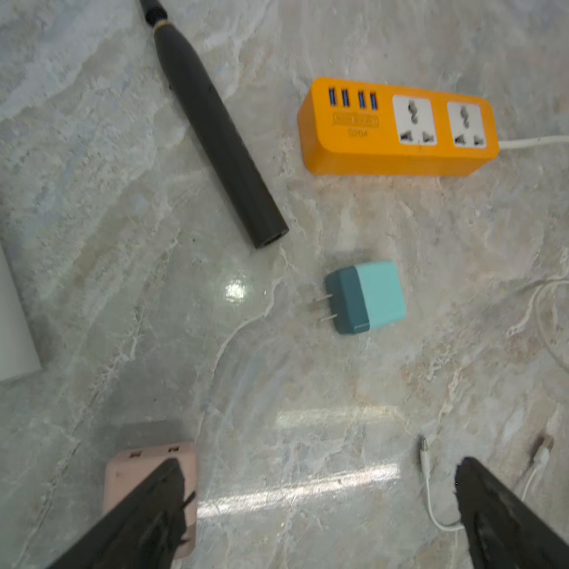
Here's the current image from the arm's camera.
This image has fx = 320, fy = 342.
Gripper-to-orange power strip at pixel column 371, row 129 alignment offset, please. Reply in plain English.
0.034 meters right and 0.081 meters up to line up with the orange power strip at pixel column 371, row 129.
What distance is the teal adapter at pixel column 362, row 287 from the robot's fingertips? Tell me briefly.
My estimate: 0.125 meters.
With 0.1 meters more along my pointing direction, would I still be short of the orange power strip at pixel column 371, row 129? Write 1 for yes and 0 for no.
1
